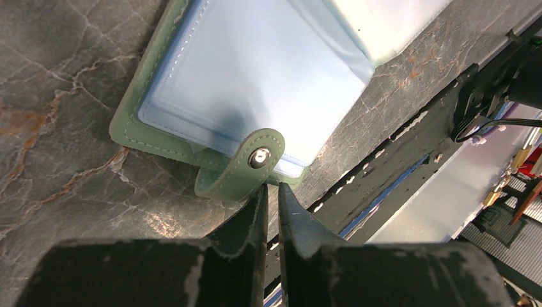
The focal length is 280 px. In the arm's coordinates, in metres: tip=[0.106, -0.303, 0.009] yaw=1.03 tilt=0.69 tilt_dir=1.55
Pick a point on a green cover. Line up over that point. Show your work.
Green cover: pixel (134, 134)
Spot straight below the gripper: (267, 185)
Gap right in the image: about -0.056 m
Gap up in the image: about 0.051 m
Image right, in the arm's axes = (cos(yaw), sin(yaw)) = (cos(1.03), sin(1.03)) = (0.515, 0.857)
Image up, in the arm's axes = (-sin(yaw), cos(yaw)) = (-0.857, 0.515)
Move = gap right * image right + gap up * image up = -0.056 * (0.515, 0.857) + 0.051 * (-0.857, 0.515) = (-0.073, -0.022) m
New position = tip + move = (0.106, -0.303) + (-0.073, -0.022) = (0.033, -0.325) m
Length of the move = sqrt((-0.073)^2 + (-0.022)^2) = 0.076 m
Already lined up (within 0.02 m)? 0.076 >= 0.02, so no
